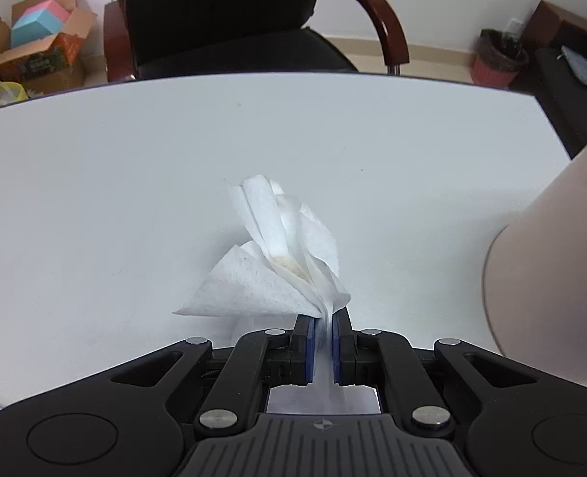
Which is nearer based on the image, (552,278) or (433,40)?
(552,278)

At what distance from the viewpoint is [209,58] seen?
30.80 inches

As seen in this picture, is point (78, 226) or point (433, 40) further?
point (433, 40)

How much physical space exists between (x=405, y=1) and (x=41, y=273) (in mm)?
1646

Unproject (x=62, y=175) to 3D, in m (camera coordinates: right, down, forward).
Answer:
(-0.208, -0.053, 0.273)

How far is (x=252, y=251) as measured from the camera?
0.154 meters

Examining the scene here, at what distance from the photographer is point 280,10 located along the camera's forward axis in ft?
2.614

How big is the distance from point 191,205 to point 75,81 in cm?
138.3

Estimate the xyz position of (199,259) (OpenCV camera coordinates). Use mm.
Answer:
(-66, 15, 248)

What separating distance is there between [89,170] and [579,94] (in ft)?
5.425

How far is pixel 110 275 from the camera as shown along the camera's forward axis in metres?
0.237

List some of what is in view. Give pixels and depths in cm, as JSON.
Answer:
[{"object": "stained paper wipe", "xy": [283, 256], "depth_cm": 15.5}]

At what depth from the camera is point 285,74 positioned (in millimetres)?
340

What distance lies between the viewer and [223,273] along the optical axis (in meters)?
0.152

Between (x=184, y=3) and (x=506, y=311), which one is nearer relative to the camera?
(x=506, y=311)

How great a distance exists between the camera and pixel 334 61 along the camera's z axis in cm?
79.7

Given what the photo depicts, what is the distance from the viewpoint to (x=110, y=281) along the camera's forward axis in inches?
9.25

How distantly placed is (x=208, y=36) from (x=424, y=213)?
2.535ft
